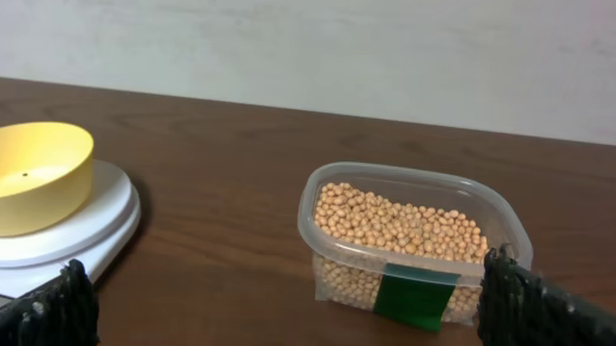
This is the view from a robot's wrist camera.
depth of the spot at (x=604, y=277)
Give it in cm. 35.0 cm
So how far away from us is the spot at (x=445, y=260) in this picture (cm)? 25.9 cm
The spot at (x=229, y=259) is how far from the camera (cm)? 33.0 cm
